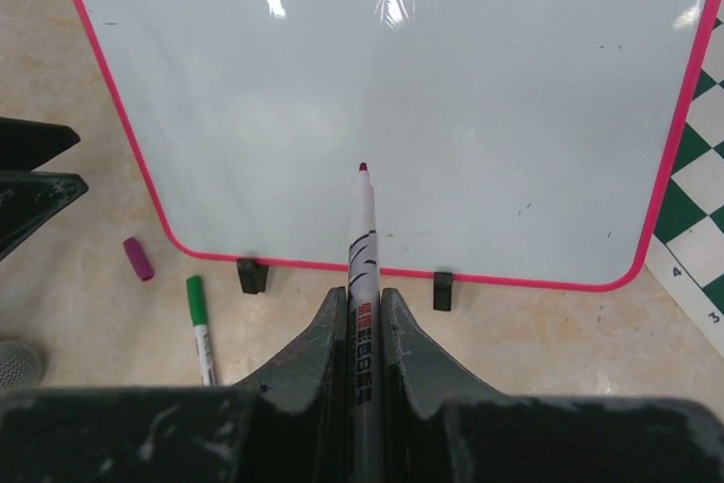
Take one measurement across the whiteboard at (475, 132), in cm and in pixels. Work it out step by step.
Physical size ~ 34.6 cm
Opposite edges: (128, 132), (679, 132)
Size in pixels = 679 - 128 = 551 px
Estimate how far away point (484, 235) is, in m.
0.304
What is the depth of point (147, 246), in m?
0.414
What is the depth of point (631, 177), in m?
0.261
